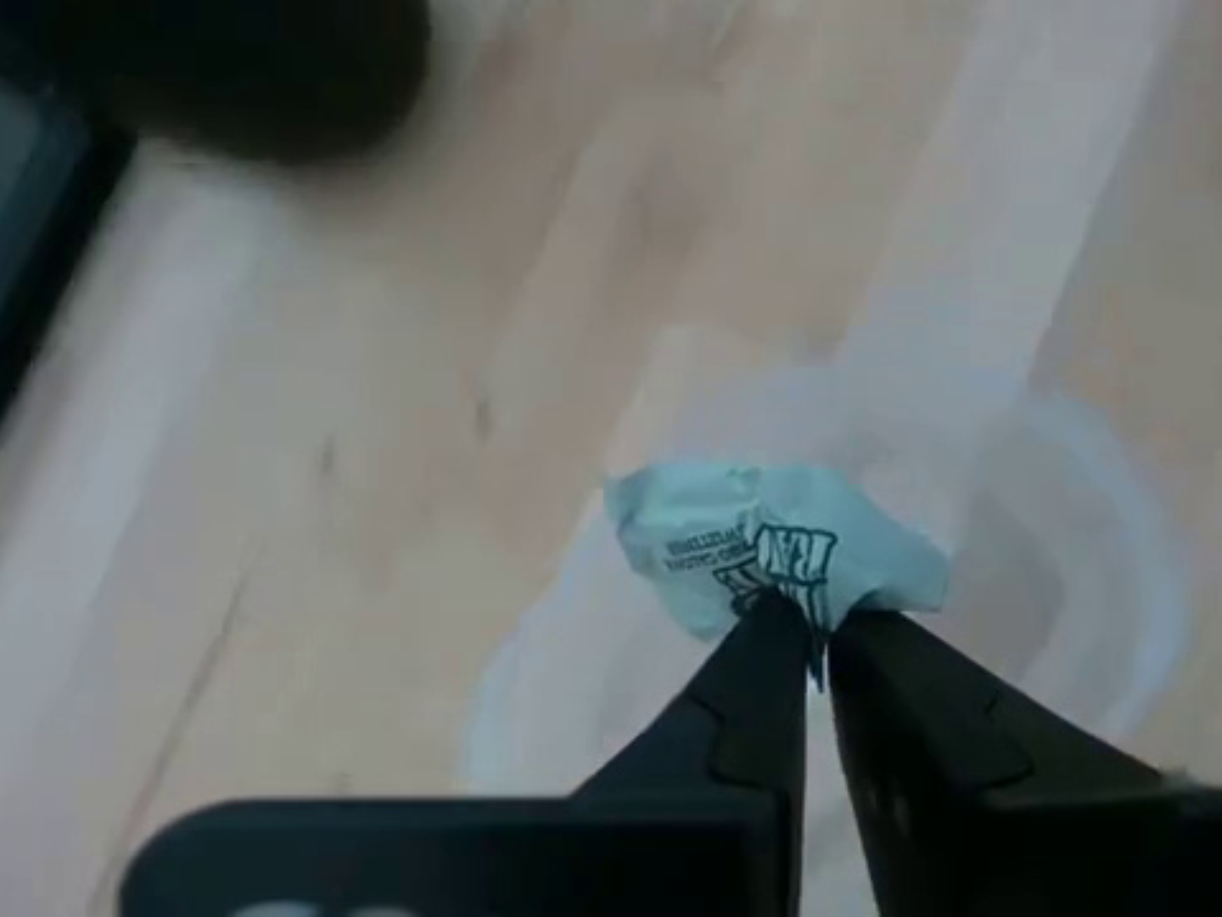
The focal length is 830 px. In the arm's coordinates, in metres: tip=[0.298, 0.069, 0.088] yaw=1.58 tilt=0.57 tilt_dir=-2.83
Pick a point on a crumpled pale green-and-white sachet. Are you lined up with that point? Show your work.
Crumpled pale green-and-white sachet: pixel (765, 551)
Spot straight below the gripper: (850, 617)
Gap right in the picture: about -0.004 m
Gap up in the picture: about 0.008 m
Picture right, in the arm's axes = (cos(yaw), sin(yaw)) = (cos(1.58), sin(1.58)) = (-0.009, 1.000)
Picture up, in the arm's axes = (-sin(yaw), cos(yaw)) = (-1.000, -0.009)
Move = gap right * picture right + gap up * picture up = -0.004 * (-0.009, 1.000) + 0.008 * (-1.000, -0.009) = (-0.008, -0.004) m
Goal = tip + move = (0.298, 0.069) + (-0.008, -0.004) = (0.290, 0.065) m
Length of the move = sqrt((-0.008)^2 + (-0.004)^2) = 0.009 m
Lined up (within 0.02 m)? 0.009 < 0.02, so yes
